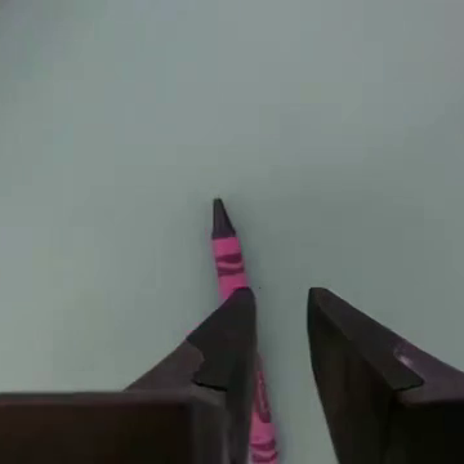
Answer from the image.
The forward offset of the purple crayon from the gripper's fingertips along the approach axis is three centimetres.
